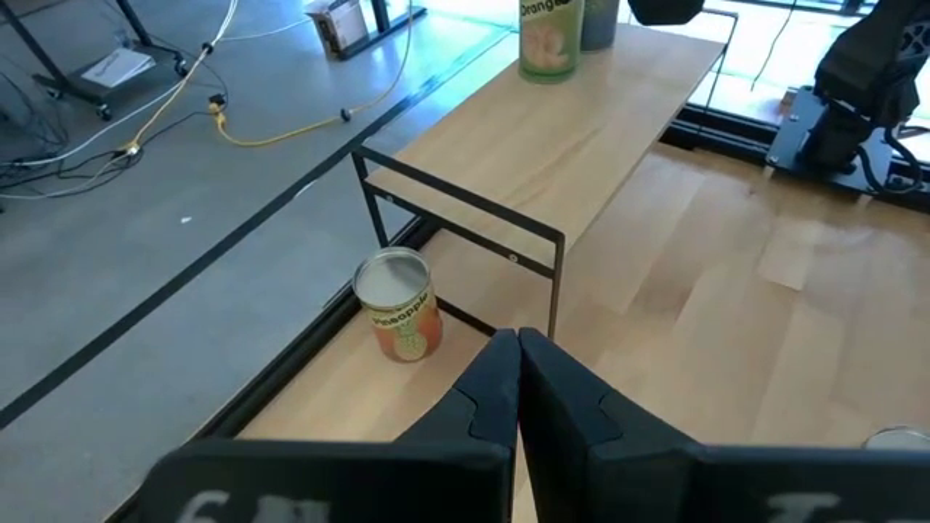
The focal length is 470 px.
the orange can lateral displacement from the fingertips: 78 mm left.
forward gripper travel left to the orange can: 287 mm.
